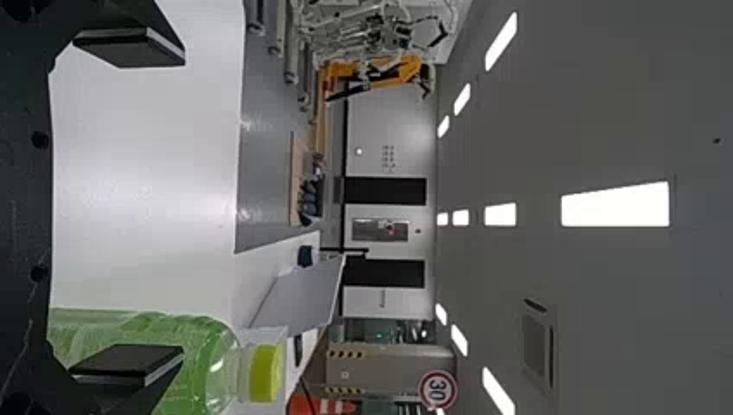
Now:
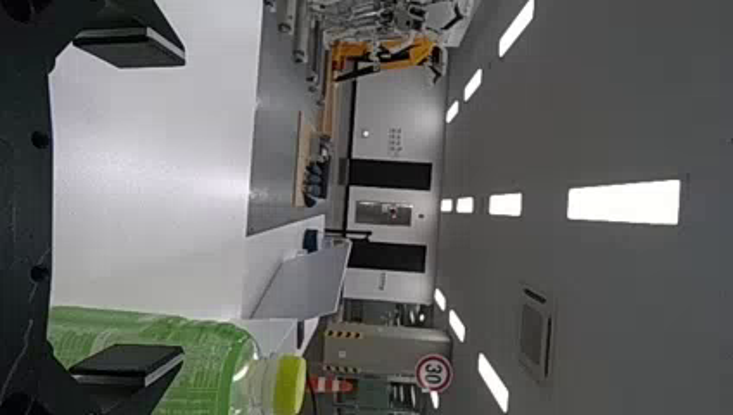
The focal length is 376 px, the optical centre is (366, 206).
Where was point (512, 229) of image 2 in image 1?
[509, 239]
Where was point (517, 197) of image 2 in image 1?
[512, 208]
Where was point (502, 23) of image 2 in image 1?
[486, 38]
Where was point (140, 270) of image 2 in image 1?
[125, 277]
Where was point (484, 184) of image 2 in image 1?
[478, 196]
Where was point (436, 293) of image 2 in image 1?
[437, 308]
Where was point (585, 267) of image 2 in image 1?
[582, 273]
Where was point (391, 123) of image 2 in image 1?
[384, 140]
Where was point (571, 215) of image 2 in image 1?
[565, 222]
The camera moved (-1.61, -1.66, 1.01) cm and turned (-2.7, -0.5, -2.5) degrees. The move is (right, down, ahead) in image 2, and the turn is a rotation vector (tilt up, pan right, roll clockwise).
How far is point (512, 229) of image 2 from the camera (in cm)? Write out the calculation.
Match in image 1: (509, 239)
Lens distortion: small
Corrected for the turn = (509, 239) rotated by (2.7, 0.5, 2.5) degrees = (511, 228)
Parallax in x = 511 − 512 = -1 px, too small to triangulate
Depth by eye ≈ 471.3 cm
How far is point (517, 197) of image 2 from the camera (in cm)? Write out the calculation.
Match in image 1: (512, 208)
Lens distortion: small
Corrected for the turn = (512, 208) rotated by (2.7, 0.5, 2.5) degrees = (516, 197)
Parallax in x = 516 − 517 = -1 px, too small to triangulate
Depth by eye ≈ 462.7 cm
